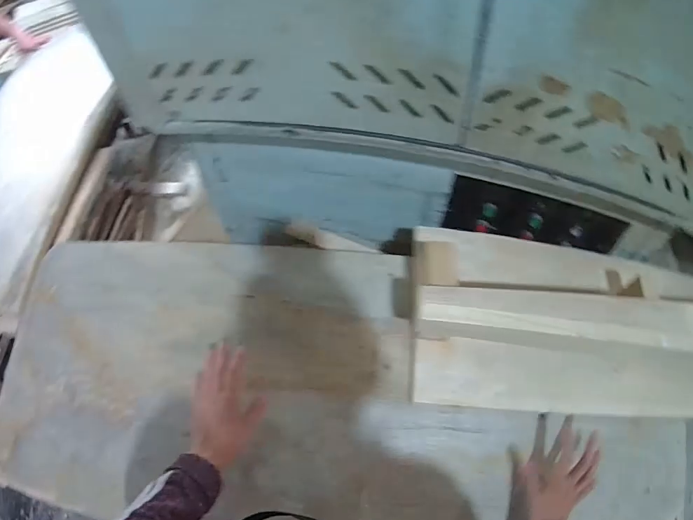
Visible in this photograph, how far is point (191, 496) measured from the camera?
0.379 metres

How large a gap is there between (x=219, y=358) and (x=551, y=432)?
0.513 m

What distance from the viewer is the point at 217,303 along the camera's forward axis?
654 mm

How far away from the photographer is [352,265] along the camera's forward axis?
72.0cm

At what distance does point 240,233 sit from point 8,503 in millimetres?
1419

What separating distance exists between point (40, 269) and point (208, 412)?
47.9 centimetres

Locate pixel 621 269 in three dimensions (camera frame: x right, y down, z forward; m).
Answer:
(0.558, -0.006, 0.737)

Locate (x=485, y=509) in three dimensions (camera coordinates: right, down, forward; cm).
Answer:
(21.8, 33.7, 52.0)

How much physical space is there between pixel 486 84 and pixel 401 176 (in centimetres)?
27.3

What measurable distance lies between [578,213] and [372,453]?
59.0cm

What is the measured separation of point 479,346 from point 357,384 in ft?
0.635

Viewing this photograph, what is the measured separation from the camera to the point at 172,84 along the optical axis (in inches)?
22.09

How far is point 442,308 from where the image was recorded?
52.8 cm

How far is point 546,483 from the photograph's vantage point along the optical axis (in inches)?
19.22

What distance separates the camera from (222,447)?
45.5cm

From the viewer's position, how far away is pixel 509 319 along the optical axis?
0.529 metres

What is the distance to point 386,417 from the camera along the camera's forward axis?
58.2 cm

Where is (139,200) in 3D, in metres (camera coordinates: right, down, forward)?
(-0.799, -0.257, 1.555)
